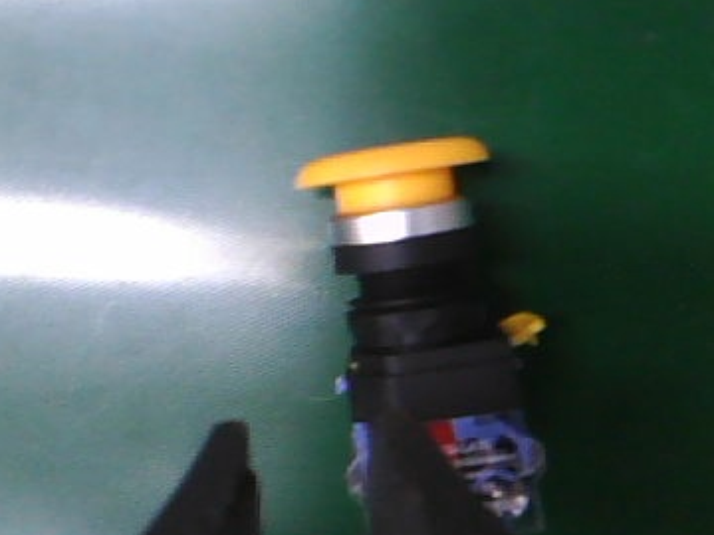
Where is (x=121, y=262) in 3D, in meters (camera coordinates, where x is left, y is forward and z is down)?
(0.052, 0.213, -0.001)

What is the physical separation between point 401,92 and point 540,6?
1.36 inches

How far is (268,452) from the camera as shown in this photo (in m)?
0.21

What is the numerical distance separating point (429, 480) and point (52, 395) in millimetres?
139

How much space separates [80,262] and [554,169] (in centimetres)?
10.5

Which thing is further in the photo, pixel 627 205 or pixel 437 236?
pixel 627 205

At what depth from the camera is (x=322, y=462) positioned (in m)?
0.21

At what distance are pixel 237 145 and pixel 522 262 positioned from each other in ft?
0.22

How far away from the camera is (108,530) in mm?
214

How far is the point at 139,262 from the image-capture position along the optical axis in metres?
0.21

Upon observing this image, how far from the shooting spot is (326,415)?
0.21 meters

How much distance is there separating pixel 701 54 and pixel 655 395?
0.237 feet

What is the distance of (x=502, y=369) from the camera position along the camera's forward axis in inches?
7.13

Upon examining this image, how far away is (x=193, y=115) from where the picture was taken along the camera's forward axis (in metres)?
0.21

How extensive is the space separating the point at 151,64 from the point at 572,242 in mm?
99

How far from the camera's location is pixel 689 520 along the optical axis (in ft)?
0.69

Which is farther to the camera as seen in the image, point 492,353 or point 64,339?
point 64,339

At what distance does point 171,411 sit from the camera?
21.3 centimetres

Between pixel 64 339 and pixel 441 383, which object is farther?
pixel 64 339

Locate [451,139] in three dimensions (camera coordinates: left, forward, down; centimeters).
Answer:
(-1.8, 19.1, -2.5)

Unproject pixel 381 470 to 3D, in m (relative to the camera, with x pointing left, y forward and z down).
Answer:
(-0.002, 0.099, 0.020)
